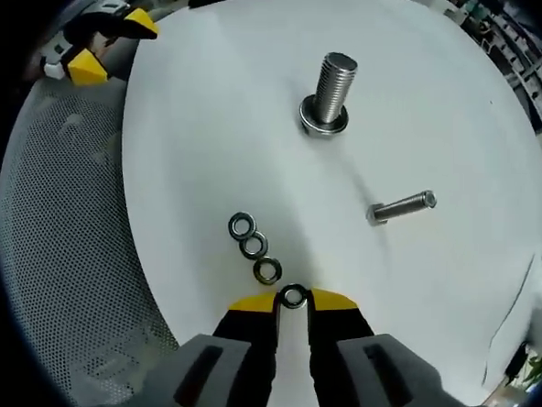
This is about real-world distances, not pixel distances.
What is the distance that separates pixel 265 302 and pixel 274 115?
13.4 centimetres

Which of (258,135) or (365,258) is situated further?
(258,135)

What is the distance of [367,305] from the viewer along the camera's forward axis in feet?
0.379

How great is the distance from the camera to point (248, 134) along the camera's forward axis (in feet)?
0.472

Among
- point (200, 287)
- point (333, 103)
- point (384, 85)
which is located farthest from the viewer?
point (384, 85)

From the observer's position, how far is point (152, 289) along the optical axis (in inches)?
5.04

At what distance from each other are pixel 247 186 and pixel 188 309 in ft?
0.347

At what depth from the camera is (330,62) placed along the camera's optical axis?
7.6 cm

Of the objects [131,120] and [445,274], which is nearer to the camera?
[445,274]

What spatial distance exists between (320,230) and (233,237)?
6.0cm

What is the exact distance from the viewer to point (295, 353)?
0.370 ft

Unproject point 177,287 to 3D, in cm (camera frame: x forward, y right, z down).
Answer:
(12.7, -7.4, 6.4)

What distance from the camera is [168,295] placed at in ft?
0.414

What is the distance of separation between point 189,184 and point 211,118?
0.059 meters

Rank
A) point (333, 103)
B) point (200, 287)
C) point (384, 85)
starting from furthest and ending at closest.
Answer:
point (384, 85) > point (200, 287) > point (333, 103)

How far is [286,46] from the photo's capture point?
0.163 metres

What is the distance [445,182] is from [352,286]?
0.437 ft

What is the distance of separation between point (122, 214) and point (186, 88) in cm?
13.8

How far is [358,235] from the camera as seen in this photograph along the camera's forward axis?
12.5 centimetres

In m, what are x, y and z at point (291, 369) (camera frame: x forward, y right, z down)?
(0.110, 0.013, 0.131)

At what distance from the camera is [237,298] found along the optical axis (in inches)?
4.86

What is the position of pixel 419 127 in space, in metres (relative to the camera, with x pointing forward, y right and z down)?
(0.137, 0.144, -0.076)

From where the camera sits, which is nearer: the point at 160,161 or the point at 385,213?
the point at 385,213
